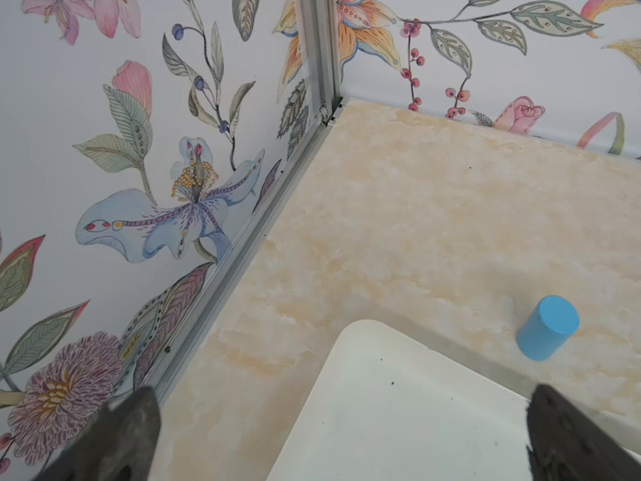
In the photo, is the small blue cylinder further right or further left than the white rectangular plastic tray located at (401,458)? Right.
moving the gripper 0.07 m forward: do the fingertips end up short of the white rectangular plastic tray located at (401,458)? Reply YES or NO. YES.
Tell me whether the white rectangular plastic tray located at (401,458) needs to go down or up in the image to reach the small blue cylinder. Up.
